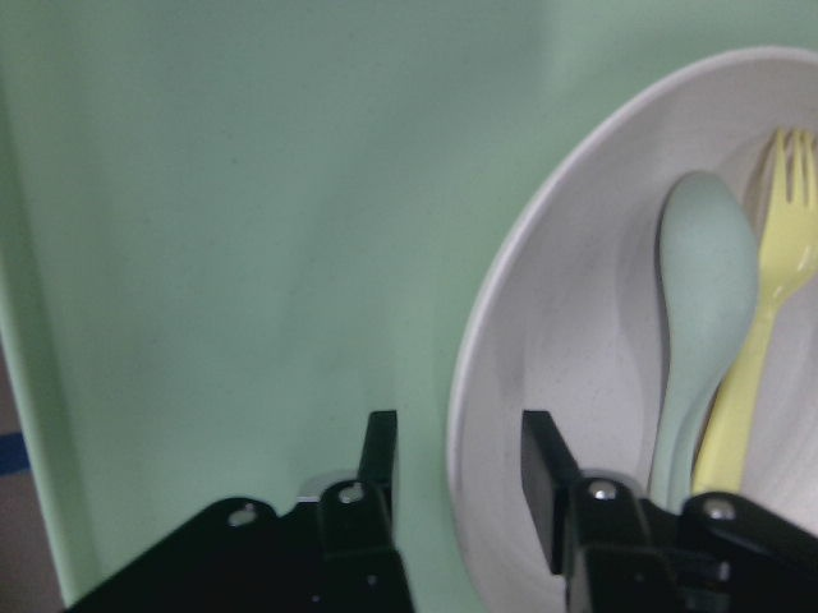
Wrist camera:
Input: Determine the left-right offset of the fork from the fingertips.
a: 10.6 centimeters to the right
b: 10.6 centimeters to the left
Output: a
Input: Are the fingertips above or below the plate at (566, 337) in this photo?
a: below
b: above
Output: a
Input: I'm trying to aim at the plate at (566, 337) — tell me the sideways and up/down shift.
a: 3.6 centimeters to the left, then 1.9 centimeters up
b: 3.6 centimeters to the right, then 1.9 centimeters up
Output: b
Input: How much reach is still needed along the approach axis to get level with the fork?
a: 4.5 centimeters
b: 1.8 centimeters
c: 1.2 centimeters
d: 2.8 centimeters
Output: a
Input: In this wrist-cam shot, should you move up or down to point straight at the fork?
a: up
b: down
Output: a
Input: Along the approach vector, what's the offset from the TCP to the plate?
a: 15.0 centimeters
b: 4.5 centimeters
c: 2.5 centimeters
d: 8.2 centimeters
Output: b
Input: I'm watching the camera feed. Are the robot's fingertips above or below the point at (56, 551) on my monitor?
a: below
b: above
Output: b
